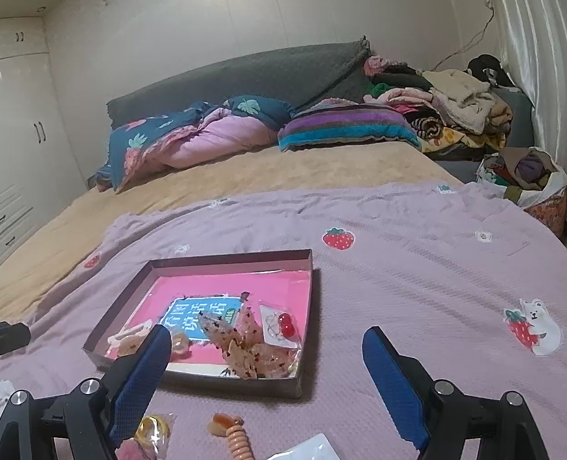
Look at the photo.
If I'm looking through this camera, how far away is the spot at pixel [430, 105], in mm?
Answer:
Roughly 1359 mm
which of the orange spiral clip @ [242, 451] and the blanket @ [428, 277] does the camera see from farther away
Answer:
The blanket
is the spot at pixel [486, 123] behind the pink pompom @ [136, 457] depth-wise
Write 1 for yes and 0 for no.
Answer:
1
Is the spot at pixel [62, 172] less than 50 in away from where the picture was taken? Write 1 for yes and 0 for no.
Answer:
0
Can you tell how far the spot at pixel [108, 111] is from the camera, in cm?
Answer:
Roughly 207.9 cm
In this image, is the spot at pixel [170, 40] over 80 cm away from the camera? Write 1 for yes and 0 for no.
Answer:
1
